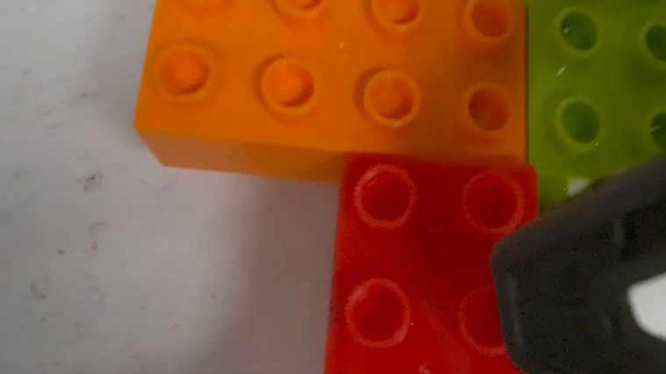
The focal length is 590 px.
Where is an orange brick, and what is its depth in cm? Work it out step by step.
Position in the image: (327, 54)
Edges: (146, 51), (527, 110)
Apparent size = √((527 - 146)² + (110 - 51)²) = 386 px
Physical size ≈ 6.3 cm
Distance from the camera = focal length × physical size / apparent size = 590 × 6.3 / 386 = 9.6 cm
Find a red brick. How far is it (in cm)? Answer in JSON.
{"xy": [428, 366], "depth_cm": 8.6}
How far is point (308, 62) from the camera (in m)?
0.096
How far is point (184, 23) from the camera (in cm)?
9.6
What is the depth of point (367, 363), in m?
0.086
